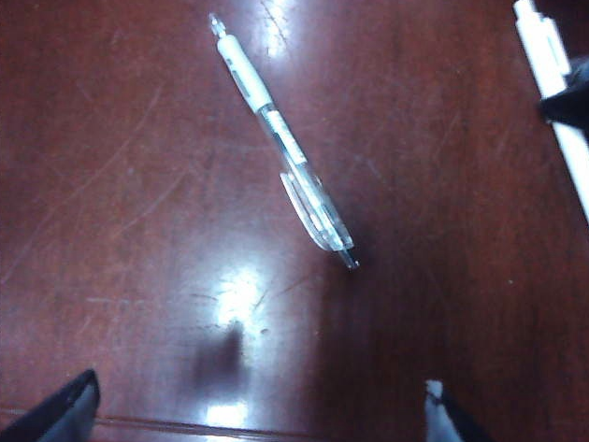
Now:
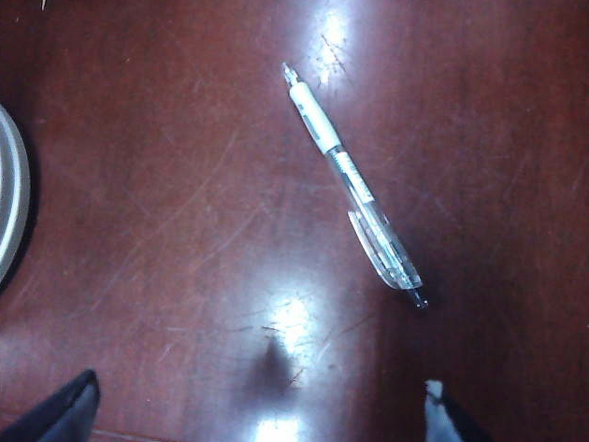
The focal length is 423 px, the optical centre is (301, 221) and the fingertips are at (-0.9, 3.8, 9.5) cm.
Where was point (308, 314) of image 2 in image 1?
[239, 279]
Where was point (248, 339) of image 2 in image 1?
[176, 307]
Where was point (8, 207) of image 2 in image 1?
out of view
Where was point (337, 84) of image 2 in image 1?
[269, 39]
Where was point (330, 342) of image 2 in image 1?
[262, 306]
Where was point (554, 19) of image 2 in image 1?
out of view
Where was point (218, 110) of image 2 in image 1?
[139, 64]
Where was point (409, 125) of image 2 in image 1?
[342, 85]
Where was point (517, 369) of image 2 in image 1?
[443, 324]
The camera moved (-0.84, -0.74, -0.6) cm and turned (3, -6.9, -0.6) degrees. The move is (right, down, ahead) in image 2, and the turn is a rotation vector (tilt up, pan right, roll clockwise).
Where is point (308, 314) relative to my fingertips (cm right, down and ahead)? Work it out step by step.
In image 1: (239, 279)
Lens distortion: small
With the camera's turn undone = (239, 279) rotated by (-3, 6.9, 0.6) degrees = (289, 301)
Shift in x = 289 - 308 = -19 px
Pixels from centre = 289 - 301 = -12 px
Depth = (focal length · move right - pixels from centre · move ahead) / shift = (423 · (-0.84) - (-12) · (-0.6)) / (-19) = (-355.32 - 7.2) / (-19) = -362.52 / (-19) = 19.1 cm
Right of the camera = (x - centre x) · depth / focal length = (308 - 301) · 19.1 / 423 = 0.3 cm
Down from the camera = (y - centre y) · depth / focal length = (314 - 221) · 19.1 / 423 = 4.2 cm
Offset = (right, down, depth) - fingertips = (0.3, 4.2, 19.1) - (-0.9, 3.8, 9.5) = (1.2, 0.4, 9.6) cm
Is that point where the fingertips would close? no
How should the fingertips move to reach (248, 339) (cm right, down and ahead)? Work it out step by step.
In image 1: (176, 307)
Lens distortion: small
With the camera's turn undone = (176, 307) rotated by (-3, 6.9, 0.6) degrees = (228, 327)
Shift in x = 228 - 248 = -20 px
Pixels from centre = 228 - 301 = -73 px
Depth = (focal length · move right - pixels from centre · move ahead) / shift = (423 · (-0.84) - (-73) · (-0.6)) / (-20) = (-355.32 - 43.8) / (-20) = -399.12 / (-20) = 20.0 cm
Right of the camera = (x - centre x) · depth / focal length = (248 - 301) · 20.0 / 423 = -2.5 cm
Down from the camera = (y - centre y) · depth / focal length = (339 - 221) · 20.0 / 423 = 5.6 cm
Offset = (right, down, depth) - fingertips = (-2.5, 5.6, 20.0) - (-0.9, 3.8, 9.5) = (-1.6, 1.8, 10.5) cm
Is that point where the fingertips would close? no
